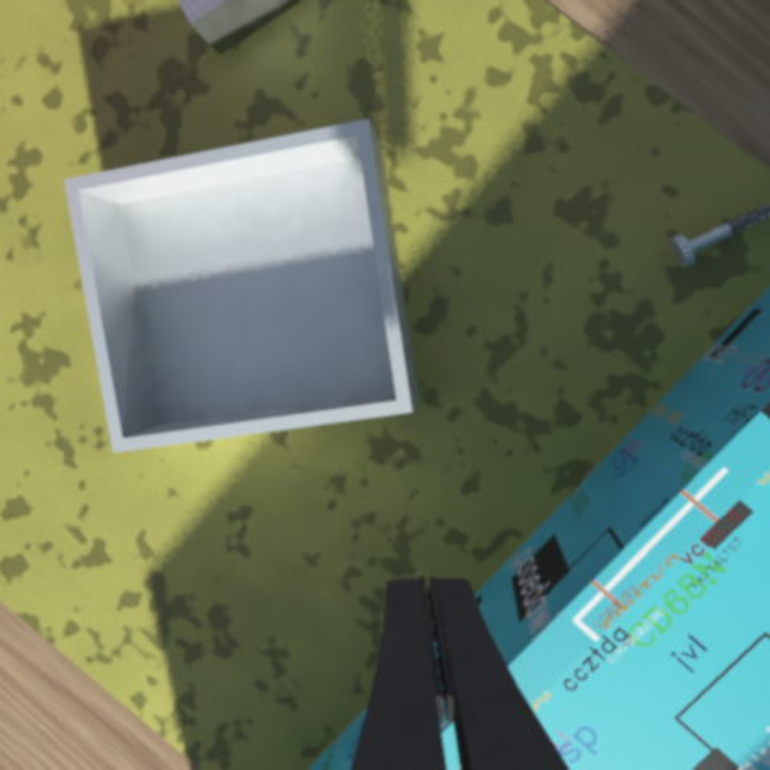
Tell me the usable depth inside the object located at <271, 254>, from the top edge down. 2 centimetres
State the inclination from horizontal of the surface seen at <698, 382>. 90 deg
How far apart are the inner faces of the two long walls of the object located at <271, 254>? 6 centimetres
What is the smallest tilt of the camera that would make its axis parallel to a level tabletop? 82 deg
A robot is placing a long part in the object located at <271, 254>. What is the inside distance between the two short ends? 6 centimetres
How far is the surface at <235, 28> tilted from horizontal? 90 deg
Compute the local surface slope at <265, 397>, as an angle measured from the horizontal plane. 0 deg
